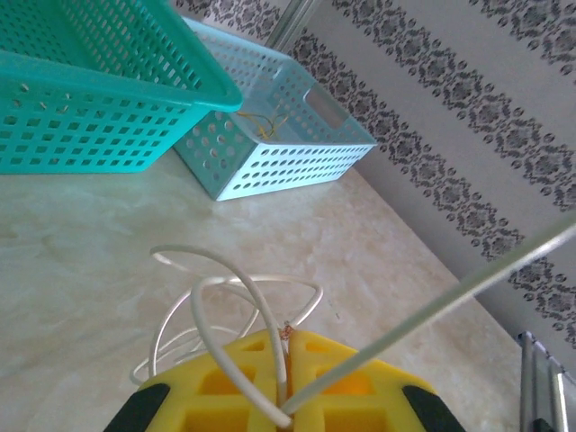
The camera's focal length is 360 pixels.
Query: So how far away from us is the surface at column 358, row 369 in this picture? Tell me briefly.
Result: The distance from the camera to the surface at column 358, row 369 is 6.9 centimetres.
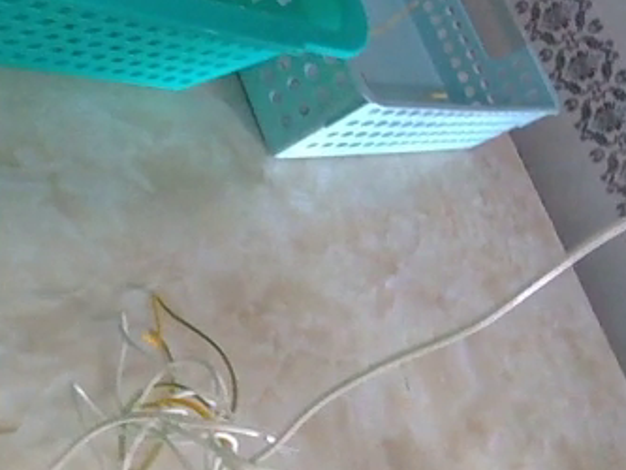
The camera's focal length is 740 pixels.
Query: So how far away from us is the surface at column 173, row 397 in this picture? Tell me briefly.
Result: The distance from the camera to the surface at column 173, row 397 is 32.7 centimetres.
